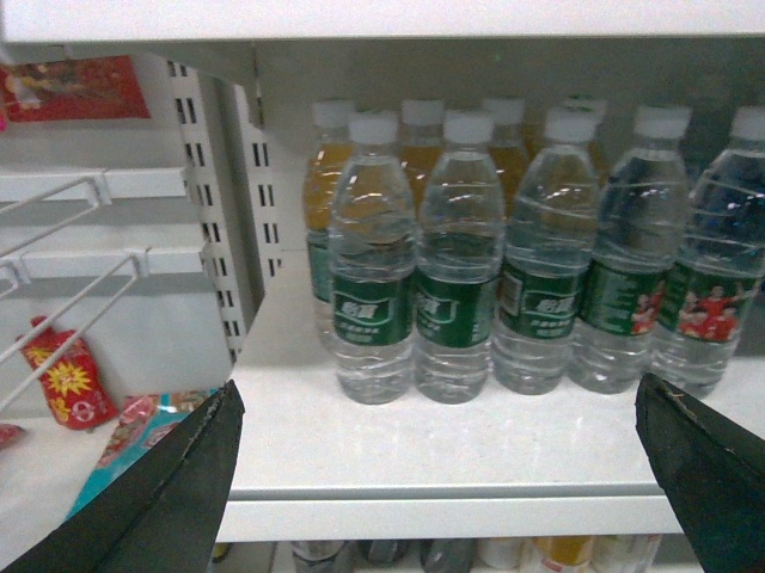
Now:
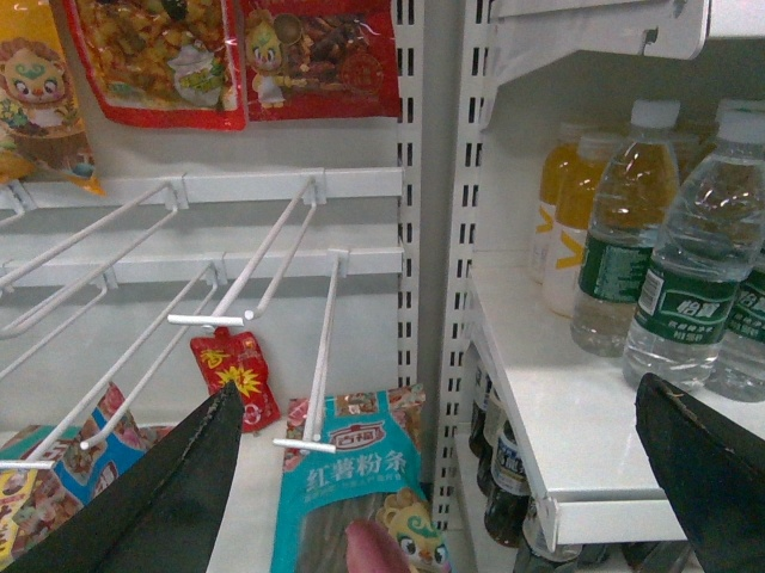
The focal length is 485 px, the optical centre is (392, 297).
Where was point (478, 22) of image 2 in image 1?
hidden
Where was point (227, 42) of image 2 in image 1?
out of view
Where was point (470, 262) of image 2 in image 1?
[280, 261]
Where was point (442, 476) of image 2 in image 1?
hidden
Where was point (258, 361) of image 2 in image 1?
[86, 358]
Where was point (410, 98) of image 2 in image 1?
[188, 99]
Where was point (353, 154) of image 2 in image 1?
[139, 155]
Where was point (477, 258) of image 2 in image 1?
[286, 257]
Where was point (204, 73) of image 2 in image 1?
out of view
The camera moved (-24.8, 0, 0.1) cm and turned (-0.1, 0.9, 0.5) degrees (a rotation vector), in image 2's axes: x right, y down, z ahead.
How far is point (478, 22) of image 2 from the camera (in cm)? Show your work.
Same point in image 1: hidden, so can't triangulate
Depth ≈ 47.7 cm
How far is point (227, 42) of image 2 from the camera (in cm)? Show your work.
Same point in image 1: out of view, so can't triangulate
Depth ≈ 43.1 cm
